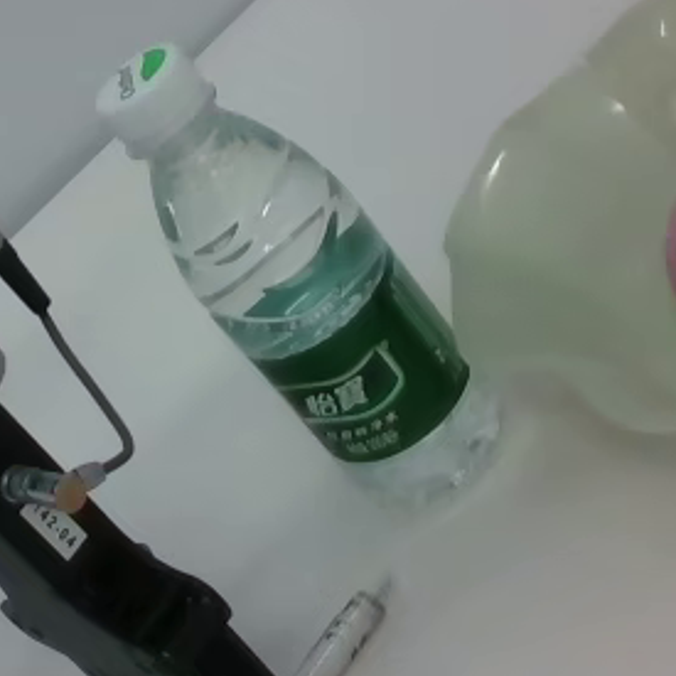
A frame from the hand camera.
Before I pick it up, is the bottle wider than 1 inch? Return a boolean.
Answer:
True
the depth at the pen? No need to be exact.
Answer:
19 inches
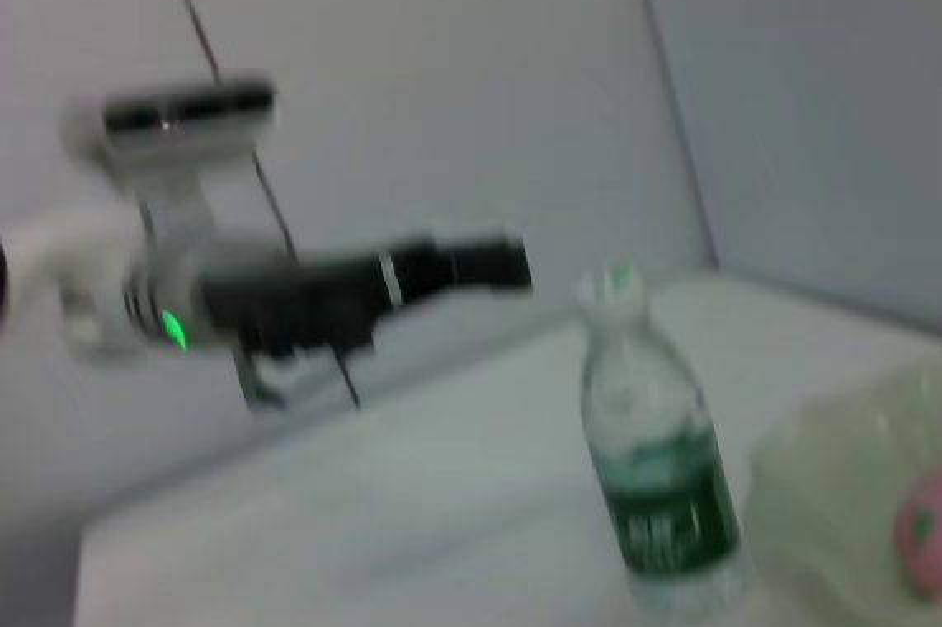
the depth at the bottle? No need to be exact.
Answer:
18 inches
